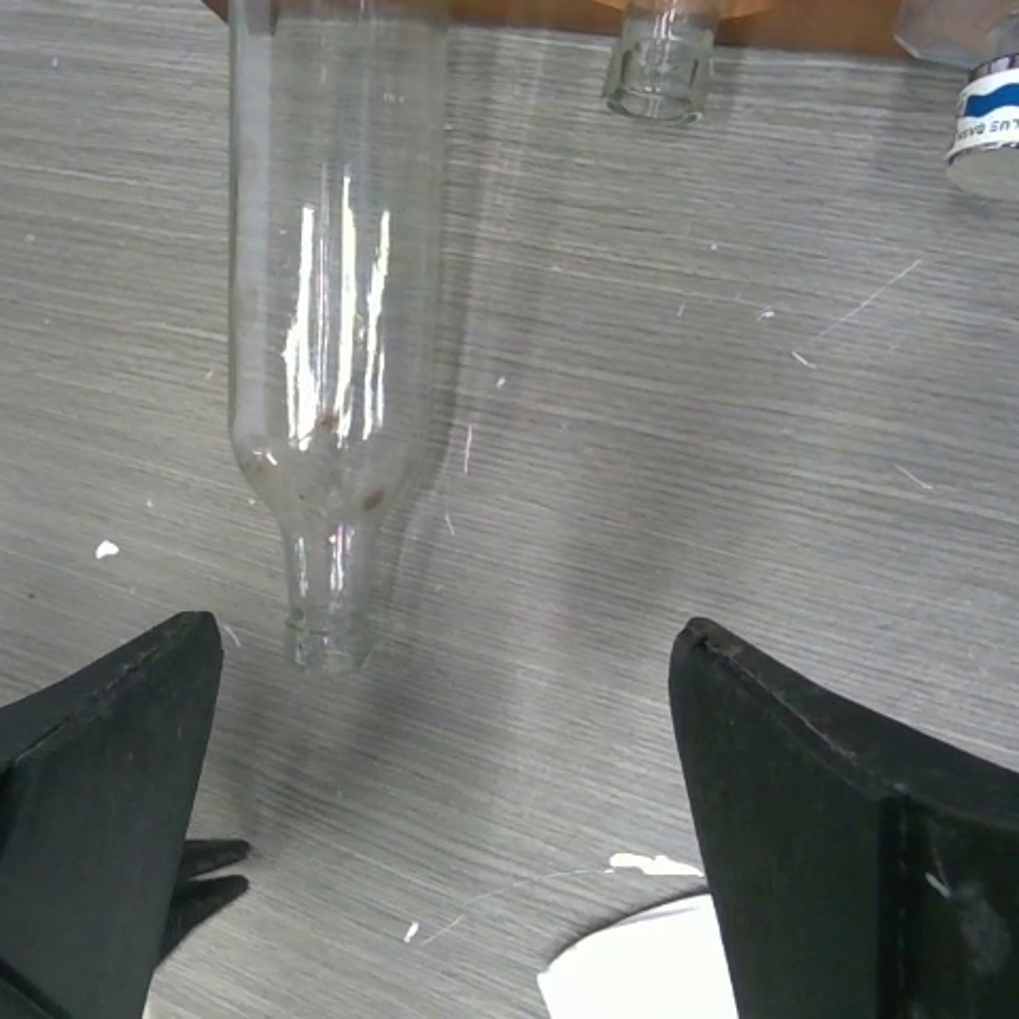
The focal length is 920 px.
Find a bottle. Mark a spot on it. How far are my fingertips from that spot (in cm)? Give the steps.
Where the fingertips would meet: at (437, 632), depth ≈ 14.9 cm
Bottle: at (338, 62), depth ≈ 28.0 cm
Forward = object depth - fingertip depth = 28.0 - 14.9 = 13.1 cm
Right of the fingertips ≈ -3.3 cm
Down from the fingertips ≈ -15.8 cm
Total distance = √(forward² + right² + down²) = √(13.1² + (-3.3)² + (-15.8)²) = 20.8 cm
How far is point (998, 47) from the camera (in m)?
0.209
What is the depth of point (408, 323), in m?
0.304
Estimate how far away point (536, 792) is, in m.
0.309
